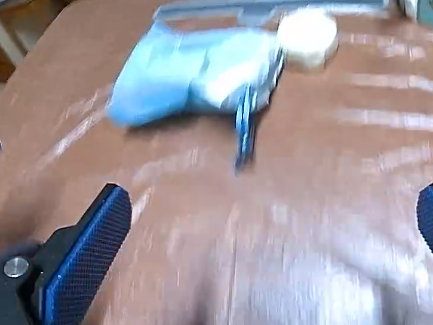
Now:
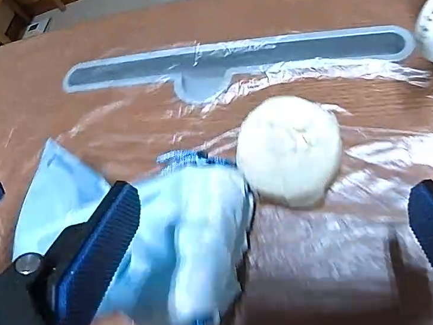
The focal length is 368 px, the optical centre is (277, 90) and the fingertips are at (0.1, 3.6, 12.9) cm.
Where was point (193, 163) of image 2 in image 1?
[251, 33]
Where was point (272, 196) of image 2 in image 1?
[295, 55]
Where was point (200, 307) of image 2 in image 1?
[250, 78]
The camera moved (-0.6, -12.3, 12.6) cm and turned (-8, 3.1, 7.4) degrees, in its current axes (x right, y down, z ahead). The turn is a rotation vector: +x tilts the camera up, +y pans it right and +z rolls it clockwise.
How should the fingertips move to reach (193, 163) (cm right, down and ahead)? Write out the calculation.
Match in image 1: (251, 33)
Lens distortion: small
Corrected for the turn = (251, 33) rotated by (8, -3.1, -7.4) degrees = (219, -16)
Parallax in y = -16 − 163 = -179 px
Pixels from centre = -16 − 90 = -106 px
Depth = (focal length × move down − pixels from centre × move ahead) / parallax = (368 × (-12.3) − (-106) × 12.6) / (-179) = (-4526.4 − (-1335.6)) / (-179) = -3190.8 / (-179) = 17.8 cm
Right of the camera ≈ -4.2 cm
Down from the camera ≈ 3.6 cm
From the fingertips = (right, down, depth) − fingertips = (-4.2, 3.6, 17.8) − (0.1, 3.6, 12.9) = (-4.3, 0.0, 4.9) cm
Between the fingers? no
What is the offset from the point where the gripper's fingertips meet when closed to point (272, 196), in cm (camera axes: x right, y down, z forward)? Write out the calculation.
Match in image 1: (295, 55)
Lens distortion: small
Corrected for the turn = (295, 55) rotated by (8, -3.1, -7.4) degrees = (267, 1)
Parallax in y = 1 − 196 = -195 px
Pixels from centre = 1 − 90 = -89 px
Depth = (focal length × move down − pixels from centre × move ahead) / parallax = (368 × (-12.3) − (-89) × 12.6) / (-195) = (-4526.4 − (-1121.4)) / (-195) = -3405 / (-195) = 17.5 cm
Right of the camera ≈ -0.3 cm
Down from the camera ≈ 5.2 cm
From the fingertips = (right, down, depth) − fingertips = (-0.3, 5.2, 17.5) − (0.1, 3.6, 12.9) = (-0.4, 1.6, 4.6) cm
Between the fingers? no
